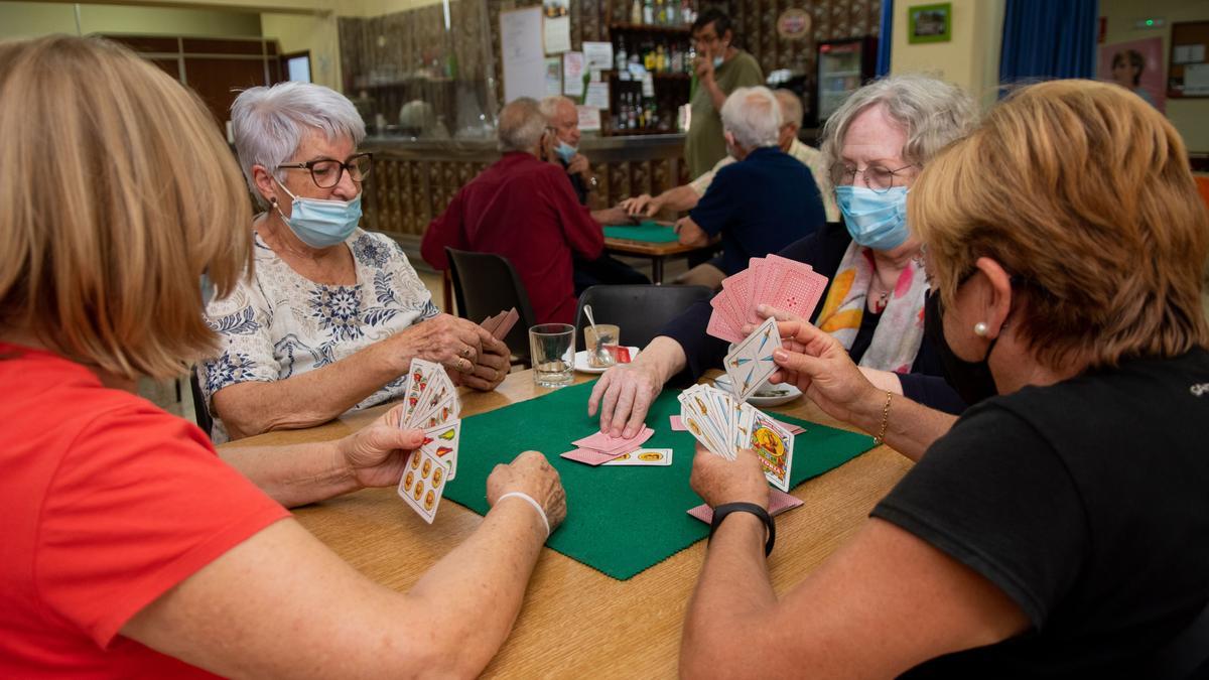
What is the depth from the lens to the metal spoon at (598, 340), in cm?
238.9
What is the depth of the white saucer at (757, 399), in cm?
206.2
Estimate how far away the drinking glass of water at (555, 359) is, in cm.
227.3
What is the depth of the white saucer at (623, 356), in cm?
240.4
